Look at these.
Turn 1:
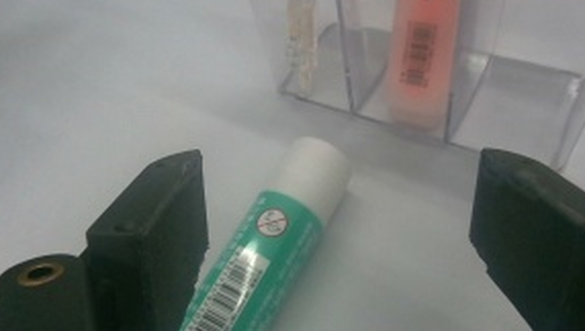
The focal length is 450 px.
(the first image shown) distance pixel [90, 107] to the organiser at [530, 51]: 20.3 cm
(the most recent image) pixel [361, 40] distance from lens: 15.9 cm
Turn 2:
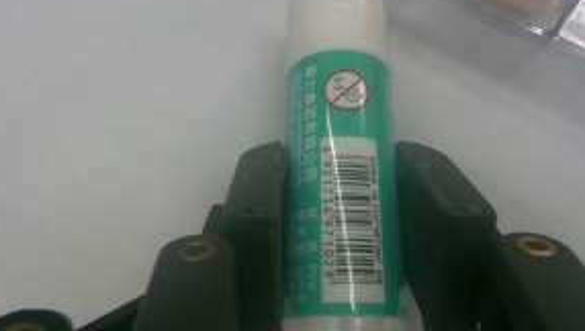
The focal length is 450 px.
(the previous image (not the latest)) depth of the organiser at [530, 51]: 13.6 cm
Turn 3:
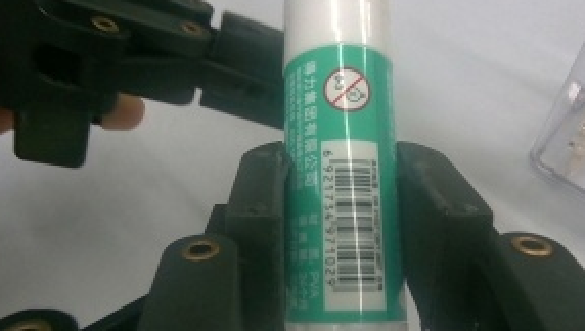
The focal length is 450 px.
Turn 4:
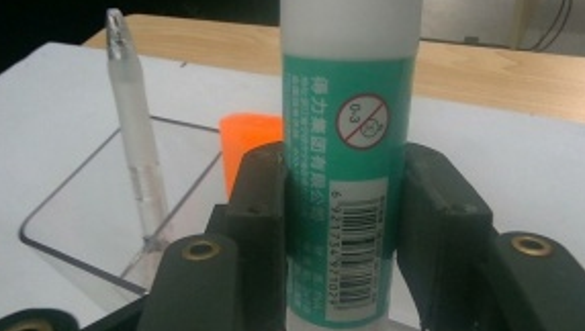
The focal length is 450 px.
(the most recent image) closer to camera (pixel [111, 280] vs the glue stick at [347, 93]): the glue stick at [347, 93]
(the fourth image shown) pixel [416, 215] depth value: 8.6 cm
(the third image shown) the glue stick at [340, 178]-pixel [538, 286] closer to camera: pixel [538, 286]
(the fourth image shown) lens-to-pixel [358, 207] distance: 9.0 cm
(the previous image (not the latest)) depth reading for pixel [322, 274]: 8.7 cm
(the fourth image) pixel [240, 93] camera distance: 35.8 cm
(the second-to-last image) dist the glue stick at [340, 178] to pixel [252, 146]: 12.7 cm
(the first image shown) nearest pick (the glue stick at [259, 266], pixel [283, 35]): the glue stick at [259, 266]
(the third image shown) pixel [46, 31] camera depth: 9.9 cm
